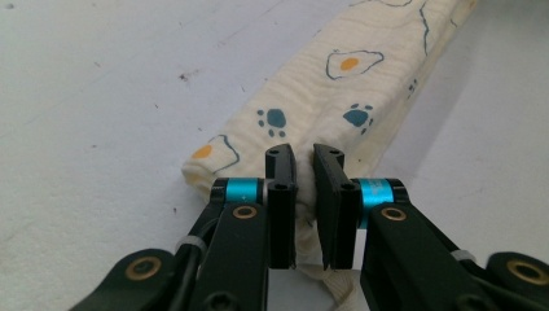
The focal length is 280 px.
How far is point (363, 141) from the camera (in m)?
0.140
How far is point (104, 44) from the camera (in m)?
0.192
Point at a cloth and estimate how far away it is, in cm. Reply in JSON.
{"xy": [334, 100], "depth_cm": 14.3}
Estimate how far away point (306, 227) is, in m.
0.097
